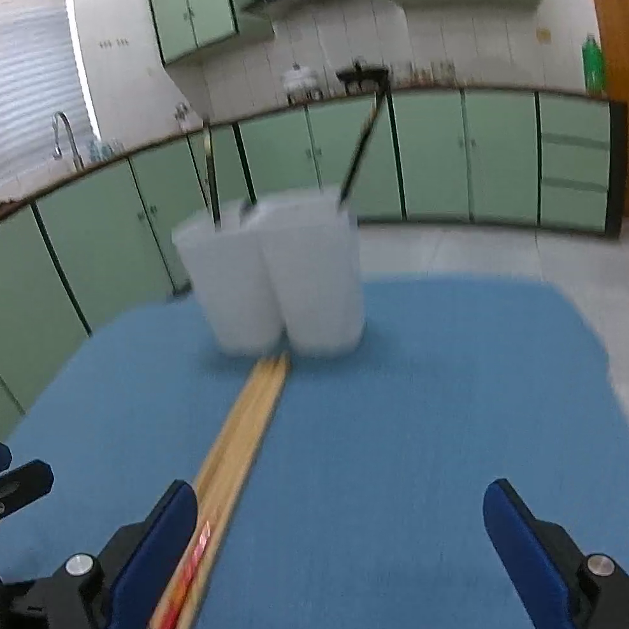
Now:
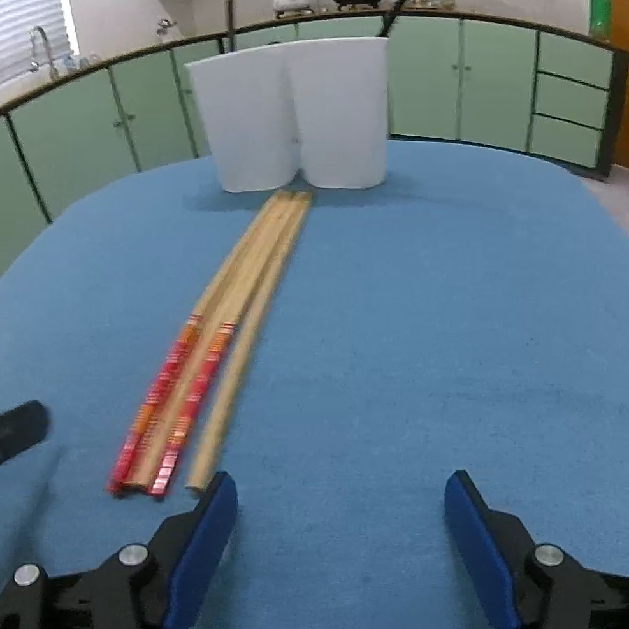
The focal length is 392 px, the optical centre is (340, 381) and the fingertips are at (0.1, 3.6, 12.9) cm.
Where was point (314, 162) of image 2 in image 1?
[294, 326]
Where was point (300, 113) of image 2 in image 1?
[278, 289]
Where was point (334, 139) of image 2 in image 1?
[310, 307]
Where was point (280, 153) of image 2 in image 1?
[265, 318]
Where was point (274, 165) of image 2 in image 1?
[260, 330]
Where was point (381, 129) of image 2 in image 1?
[361, 278]
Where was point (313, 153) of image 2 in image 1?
[293, 319]
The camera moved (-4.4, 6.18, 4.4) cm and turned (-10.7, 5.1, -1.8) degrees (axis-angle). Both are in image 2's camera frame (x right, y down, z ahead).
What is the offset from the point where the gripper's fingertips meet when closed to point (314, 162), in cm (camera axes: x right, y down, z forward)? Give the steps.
Match in image 1: (294, 326)
Lens distortion: too large to triangulate
Estimated depth: about 26.6 cm
Right of the camera: about -2.0 cm
Down from the camera: about -16.8 cm
Offset = (right, down, depth) - fingertips = (-2.0, -16.8, 26.6) - (0.1, 3.6, 12.9) = (-2.1, -20.4, 13.7) cm
Between the fingers? no
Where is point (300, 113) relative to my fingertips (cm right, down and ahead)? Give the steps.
Match in image 1: (278, 289)
Lens distortion: too large to triangulate
Estimated depth: about 23.5 cm
Right of the camera: about -2.9 cm
Down from the camera: about -19.5 cm
Offset = (right, down, depth) - fingertips = (-2.9, -19.5, 23.5) - (0.1, 3.6, 12.9) = (-3.0, -23.1, 10.6) cm
Between the fingers? no
